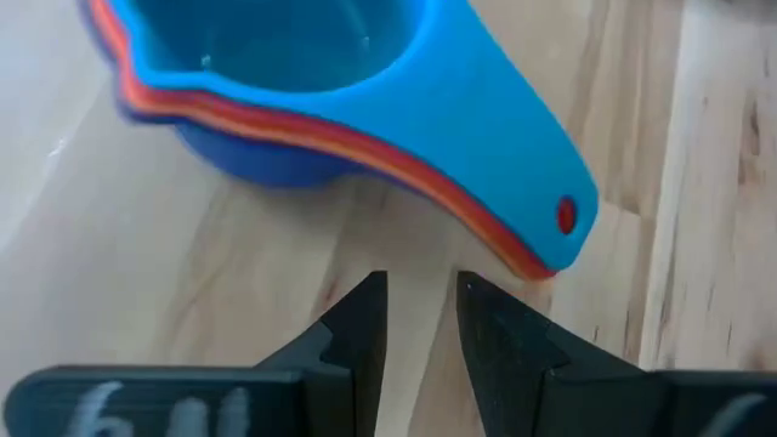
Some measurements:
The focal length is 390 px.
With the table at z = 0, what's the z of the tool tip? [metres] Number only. 0.033
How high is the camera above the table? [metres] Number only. 0.139
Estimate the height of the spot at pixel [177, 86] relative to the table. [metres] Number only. 0.068
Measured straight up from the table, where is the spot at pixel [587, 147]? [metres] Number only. 0.000
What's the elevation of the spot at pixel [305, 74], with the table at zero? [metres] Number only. 0.017
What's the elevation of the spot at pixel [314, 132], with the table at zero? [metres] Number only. 0.067
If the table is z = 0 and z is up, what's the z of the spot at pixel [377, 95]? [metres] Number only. 0.071
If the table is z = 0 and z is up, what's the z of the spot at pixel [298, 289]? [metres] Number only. 0.000
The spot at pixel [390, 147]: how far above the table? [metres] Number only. 0.068
